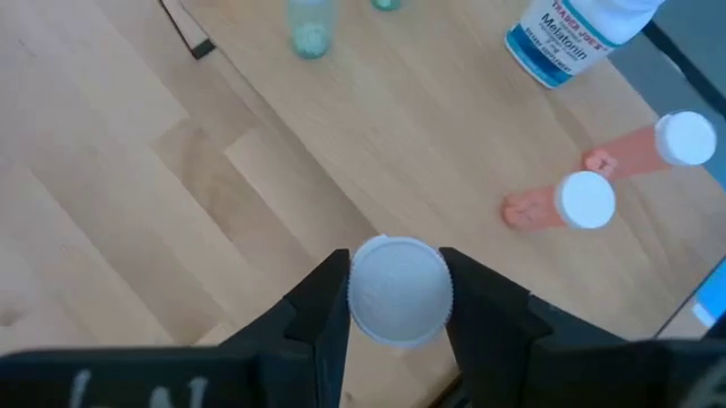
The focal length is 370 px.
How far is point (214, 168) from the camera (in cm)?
35.3
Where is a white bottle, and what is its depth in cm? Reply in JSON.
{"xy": [568, 32], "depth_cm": 19.3}
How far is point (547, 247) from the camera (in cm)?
22.5
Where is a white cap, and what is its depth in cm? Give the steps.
Location: (399, 283)
Endpoints: (397, 345), (403, 237)
Size in pixels = sqrt((403 - 397)^2 + (345 - 237)^2) = 108 px
Physical size: about 2.7 cm
Distance from the camera = focal length * physical size / size in pixels = 370 * 2.7 / 108 = 9.3 cm
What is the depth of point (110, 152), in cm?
34.3
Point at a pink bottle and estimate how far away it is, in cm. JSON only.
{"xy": [672, 143], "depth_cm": 17.6}
